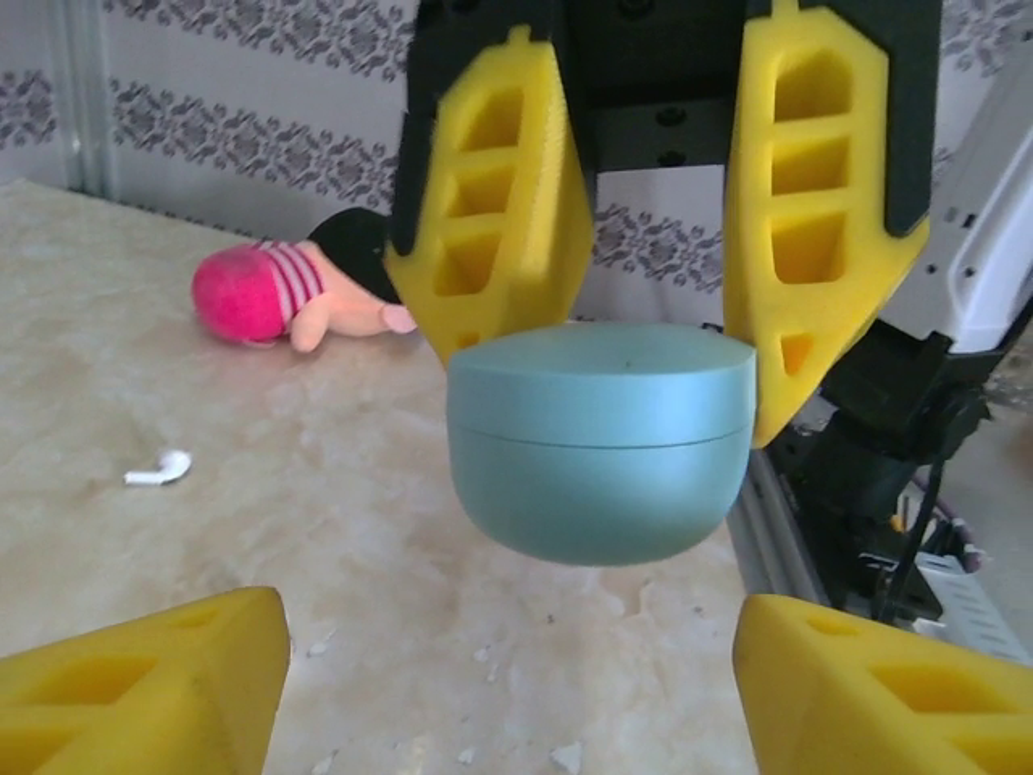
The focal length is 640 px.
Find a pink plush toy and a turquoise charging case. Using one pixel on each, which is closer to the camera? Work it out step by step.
Pink plush toy: pixel (263, 291), depth: about 44.7 cm
Turquoise charging case: pixel (601, 436), depth: about 6.9 cm
Comparison: 6.9 < 44.7
Closer to the camera: turquoise charging case
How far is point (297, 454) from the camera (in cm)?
38.3
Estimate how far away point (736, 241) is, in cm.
9.9
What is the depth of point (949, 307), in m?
0.344
